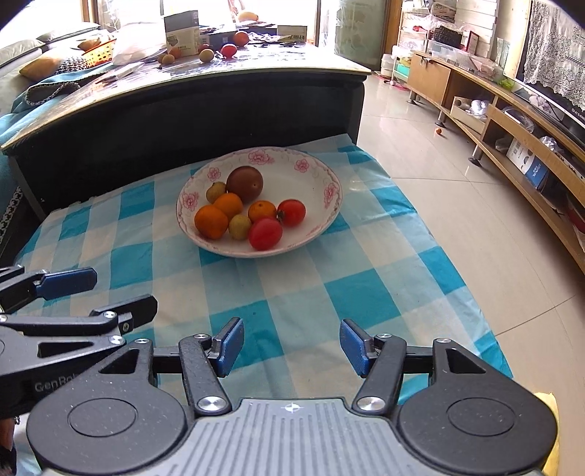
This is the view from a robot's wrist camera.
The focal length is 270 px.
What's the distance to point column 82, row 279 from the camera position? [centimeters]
It's roughly 15.1 cm from the lens.
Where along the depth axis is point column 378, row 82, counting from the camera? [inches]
Depth: 72.2 in.
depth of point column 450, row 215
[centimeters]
Around 74.8 cm.
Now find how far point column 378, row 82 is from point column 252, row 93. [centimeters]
Best guess: 211.1 cm.
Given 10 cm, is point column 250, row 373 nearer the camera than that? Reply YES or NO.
NO
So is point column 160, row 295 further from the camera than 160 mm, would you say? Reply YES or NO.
YES
